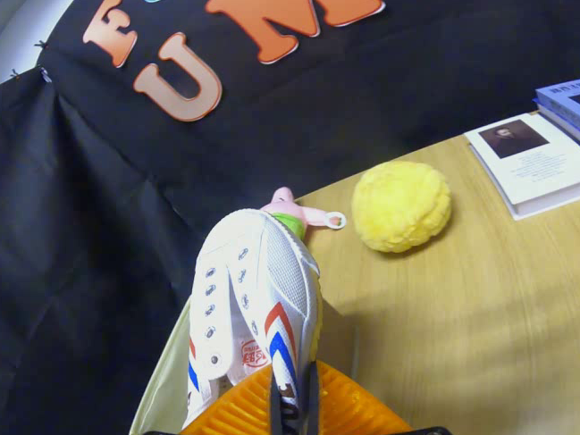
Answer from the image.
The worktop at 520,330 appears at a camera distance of 21.8 cm.
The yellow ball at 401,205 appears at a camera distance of 37.3 cm.
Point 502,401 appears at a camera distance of 16.8 cm.
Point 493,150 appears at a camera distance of 41.8 cm.
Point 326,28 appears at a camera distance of 55.5 cm.
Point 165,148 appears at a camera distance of 97.6 cm.
